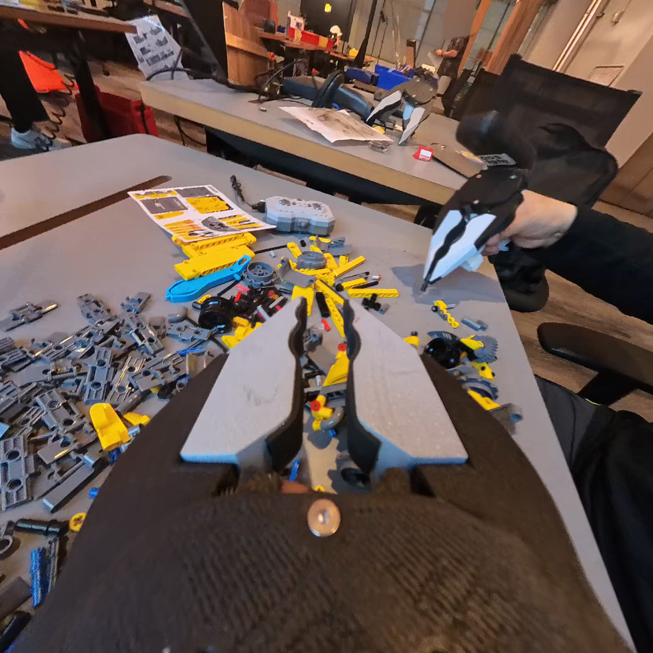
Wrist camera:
Camera distance of the surface at (x=204, y=278)? Roughly is fine.
=> 30 centimeters
Please give distance of the surface at (x=361, y=126) from the surface at (x=637, y=44). Roughly is fine.
=> 584 centimeters
Is the surface at (x=637, y=44) in excess of 200 centimeters from the lens?
=> Yes
Is the surface at (x=262, y=6) less than 100 centimeters away from where the picture was taken?
=> No
Which object has the greater depth, the surface at (x=32, y=238) or the surface at (x=361, y=126)?
=> The surface at (x=361, y=126)
camera to the surface at (x=508, y=215) distance pls
Roughly is fine.
=> 31 centimeters
Please estimate how far the surface at (x=470, y=357) lies from the surface at (x=262, y=6). Roughly is fine.
=> 440 centimeters
Is the surface at (x=470, y=357) less than 40 centimeters away from where the picture was taken?
=> Yes
